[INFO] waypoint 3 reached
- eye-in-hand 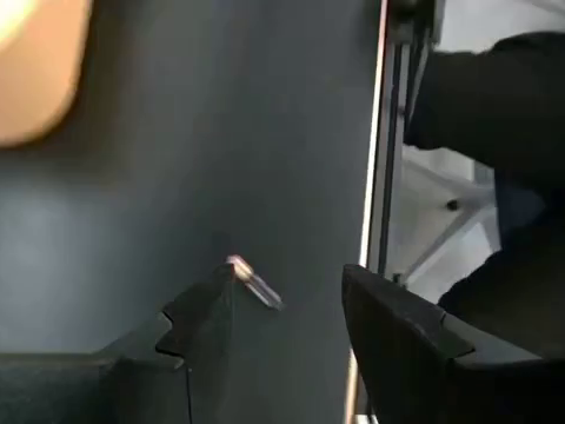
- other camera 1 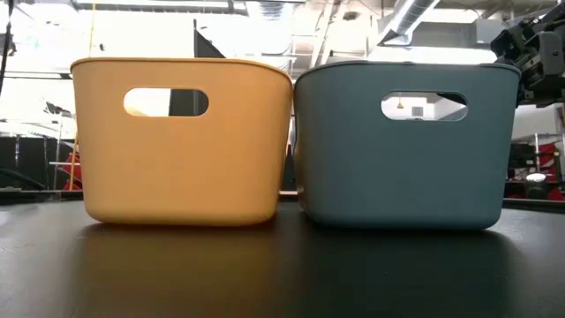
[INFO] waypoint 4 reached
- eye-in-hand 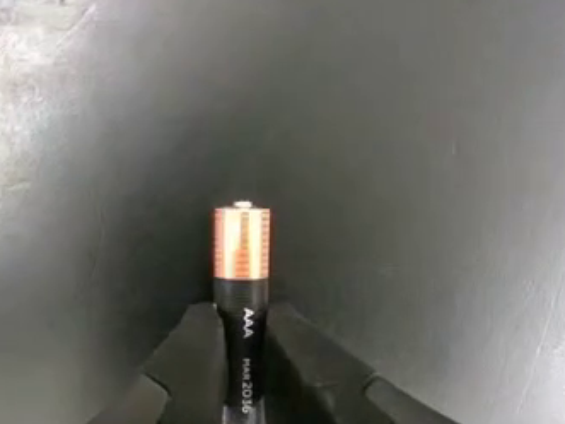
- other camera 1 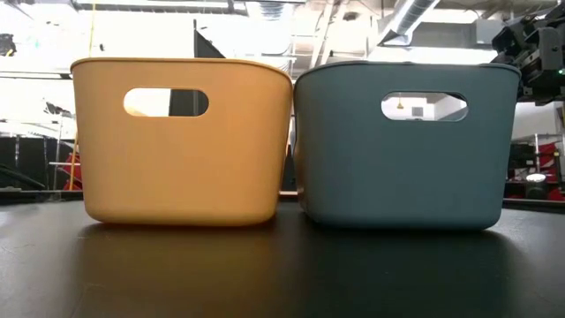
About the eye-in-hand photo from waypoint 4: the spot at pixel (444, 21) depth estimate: 11.1 cm.
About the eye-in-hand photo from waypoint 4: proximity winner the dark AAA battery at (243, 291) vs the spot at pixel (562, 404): The dark AAA battery at (243, 291).
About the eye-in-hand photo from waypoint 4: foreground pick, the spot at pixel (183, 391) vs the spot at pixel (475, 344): The spot at pixel (183, 391).
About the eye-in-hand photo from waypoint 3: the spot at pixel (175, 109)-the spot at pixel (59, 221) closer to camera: The spot at pixel (59, 221).
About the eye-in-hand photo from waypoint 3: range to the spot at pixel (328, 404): 27.2 cm.
